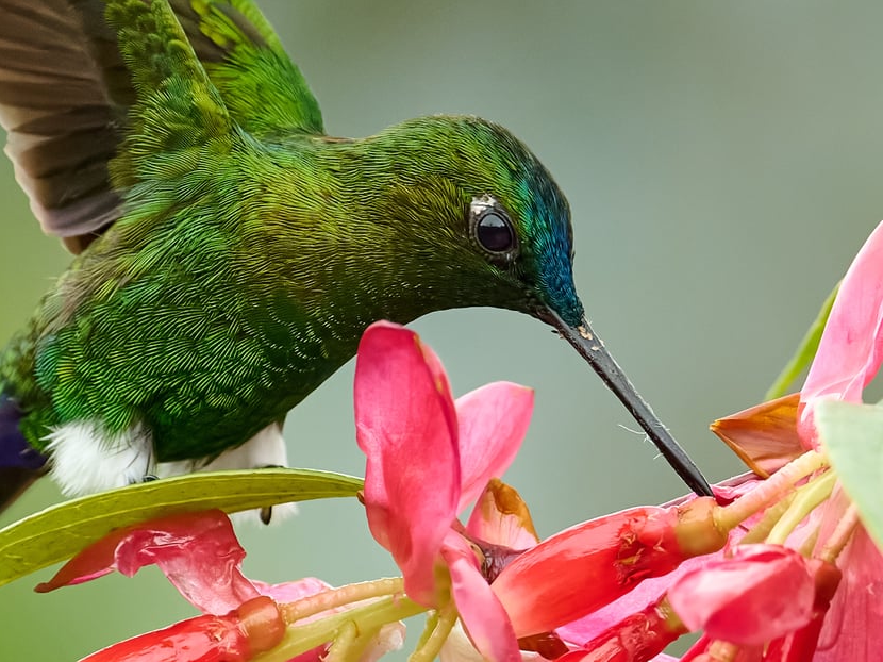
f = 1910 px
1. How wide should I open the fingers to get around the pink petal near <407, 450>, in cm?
0.7 cm
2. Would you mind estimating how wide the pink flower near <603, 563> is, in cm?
0.6 cm
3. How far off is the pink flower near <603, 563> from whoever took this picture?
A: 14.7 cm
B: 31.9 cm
A
